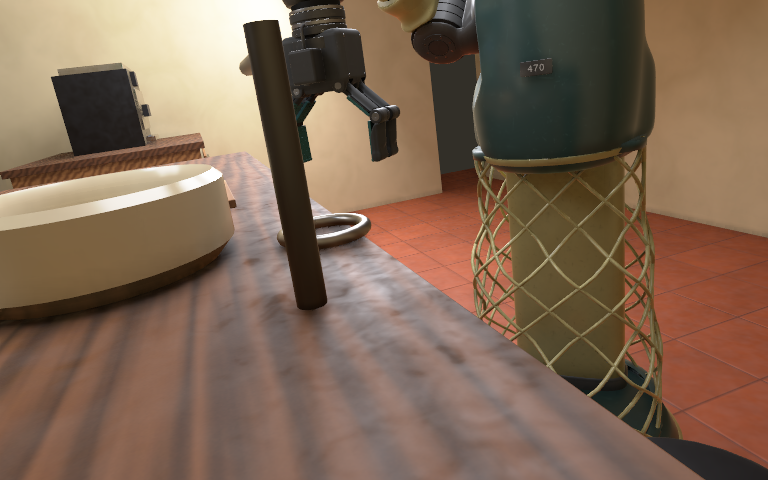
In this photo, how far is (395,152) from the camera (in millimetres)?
623

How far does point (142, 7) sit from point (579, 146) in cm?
406.3

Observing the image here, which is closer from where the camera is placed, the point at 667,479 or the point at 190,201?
the point at 667,479

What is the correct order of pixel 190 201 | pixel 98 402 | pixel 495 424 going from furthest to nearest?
pixel 190 201
pixel 98 402
pixel 495 424

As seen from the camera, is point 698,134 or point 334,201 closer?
point 698,134

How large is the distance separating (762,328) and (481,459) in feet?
7.63

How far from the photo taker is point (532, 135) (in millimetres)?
1061

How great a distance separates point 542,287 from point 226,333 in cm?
116.0

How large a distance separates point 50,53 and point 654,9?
4.24 metres

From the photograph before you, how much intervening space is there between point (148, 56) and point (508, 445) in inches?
180.44

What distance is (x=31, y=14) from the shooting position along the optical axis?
12.474ft

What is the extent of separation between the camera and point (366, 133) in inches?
190.82

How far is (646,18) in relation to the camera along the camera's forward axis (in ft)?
11.11

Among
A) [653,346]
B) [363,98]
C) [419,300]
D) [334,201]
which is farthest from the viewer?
[334,201]

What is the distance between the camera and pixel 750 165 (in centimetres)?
295.1

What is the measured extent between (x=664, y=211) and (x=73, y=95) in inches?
153.45

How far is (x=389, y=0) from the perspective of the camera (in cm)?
109.5

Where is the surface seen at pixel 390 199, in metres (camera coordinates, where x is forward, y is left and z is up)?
(5.075, -0.063, 0.393)

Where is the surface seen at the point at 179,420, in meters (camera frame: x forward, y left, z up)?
(0.296, 0.116, -0.102)

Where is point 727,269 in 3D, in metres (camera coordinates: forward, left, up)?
(2.614, -1.718, -0.148)

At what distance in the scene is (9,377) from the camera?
378 mm

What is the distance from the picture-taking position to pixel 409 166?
506.5 cm

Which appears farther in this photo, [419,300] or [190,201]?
[190,201]
